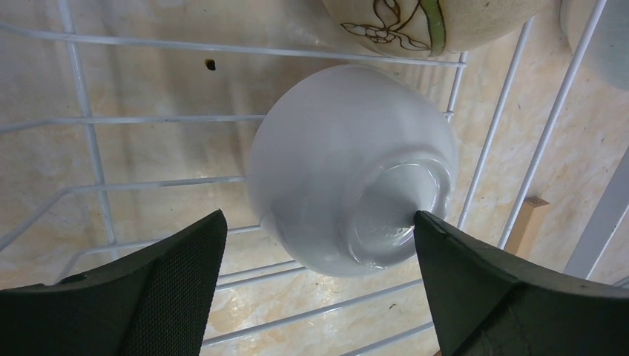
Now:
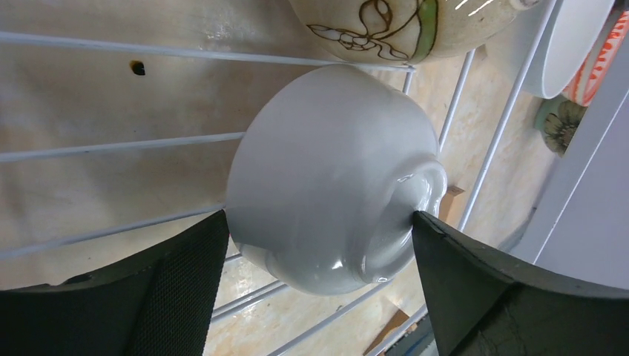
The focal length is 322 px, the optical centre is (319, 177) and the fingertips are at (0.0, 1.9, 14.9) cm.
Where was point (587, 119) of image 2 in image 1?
out of view
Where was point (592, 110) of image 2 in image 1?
out of view
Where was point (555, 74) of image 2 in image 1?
out of view
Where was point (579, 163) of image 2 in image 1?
out of view
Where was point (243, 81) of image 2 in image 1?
[294, 75]
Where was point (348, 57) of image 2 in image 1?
[384, 51]
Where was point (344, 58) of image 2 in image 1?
[381, 52]
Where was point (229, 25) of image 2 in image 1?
[283, 27]
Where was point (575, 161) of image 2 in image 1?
out of view
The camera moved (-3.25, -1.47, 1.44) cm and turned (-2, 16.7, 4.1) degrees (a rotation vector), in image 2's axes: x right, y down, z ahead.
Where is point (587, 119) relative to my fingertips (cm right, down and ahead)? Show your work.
In image 1: out of view, so can't triangulate
Estimated depth ≈ 14.7 cm
Right of the camera ≈ 12.4 cm
Down from the camera ≈ -2.7 cm
From the fingertips = (right, down, depth) - fingertips = (12.4, -2.7, 14.7) - (0.0, 1.9, 14.9) = (12.4, -4.6, -0.2) cm
Between the fingers? no
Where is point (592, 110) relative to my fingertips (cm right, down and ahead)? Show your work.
In image 1: out of view, so can't triangulate
Estimated depth ≈ 14.5 cm
Right of the camera ≈ 12.5 cm
Down from the camera ≈ -3.1 cm
From the fingertips = (right, down, depth) - fingertips = (12.5, -3.1, 14.5) - (0.0, 1.9, 14.9) = (12.5, -5.0, -0.4) cm
Between the fingers? no
